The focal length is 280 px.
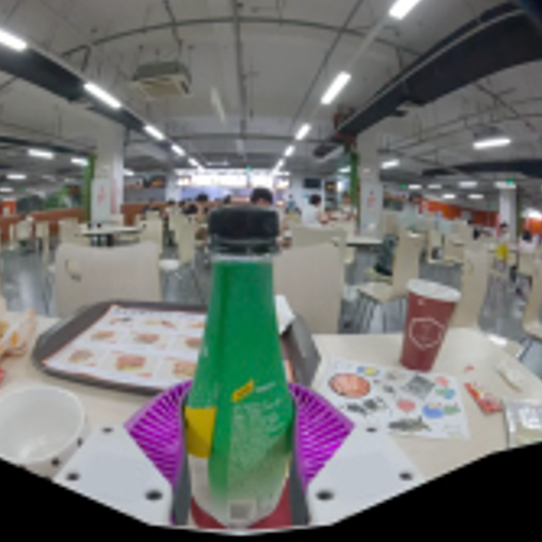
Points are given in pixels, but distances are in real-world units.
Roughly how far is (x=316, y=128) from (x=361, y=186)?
197.0 centimetres

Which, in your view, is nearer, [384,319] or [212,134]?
[384,319]

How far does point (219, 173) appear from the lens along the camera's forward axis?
7056mm

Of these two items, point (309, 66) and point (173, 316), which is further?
point (309, 66)

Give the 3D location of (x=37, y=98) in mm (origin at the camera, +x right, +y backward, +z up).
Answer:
(-4202, -3037, 3309)

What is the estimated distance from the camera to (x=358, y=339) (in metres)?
0.48

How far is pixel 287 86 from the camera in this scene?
4583 mm

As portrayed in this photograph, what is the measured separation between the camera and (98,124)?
16.992 ft

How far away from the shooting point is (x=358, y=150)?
6.30m

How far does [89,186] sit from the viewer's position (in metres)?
5.63

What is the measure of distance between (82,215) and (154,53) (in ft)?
14.23

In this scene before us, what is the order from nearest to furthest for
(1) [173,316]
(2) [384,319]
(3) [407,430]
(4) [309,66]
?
(3) [407,430], (1) [173,316], (2) [384,319], (4) [309,66]

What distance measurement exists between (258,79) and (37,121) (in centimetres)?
489.0

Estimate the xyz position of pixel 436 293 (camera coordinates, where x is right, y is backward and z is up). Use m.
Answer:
(0.239, -0.355, -0.031)

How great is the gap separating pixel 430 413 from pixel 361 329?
227.1cm

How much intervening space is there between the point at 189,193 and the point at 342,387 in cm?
726.2

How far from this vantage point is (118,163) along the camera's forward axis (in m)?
5.78

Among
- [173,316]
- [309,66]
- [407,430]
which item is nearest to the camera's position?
[407,430]

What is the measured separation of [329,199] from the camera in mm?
7299

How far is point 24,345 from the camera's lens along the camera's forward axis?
12.10 inches

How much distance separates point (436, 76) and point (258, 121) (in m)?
4.77

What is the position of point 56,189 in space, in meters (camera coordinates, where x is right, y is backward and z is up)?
(-5.533, -5.626, 2.204)

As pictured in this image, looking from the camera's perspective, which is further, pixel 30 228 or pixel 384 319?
pixel 30 228
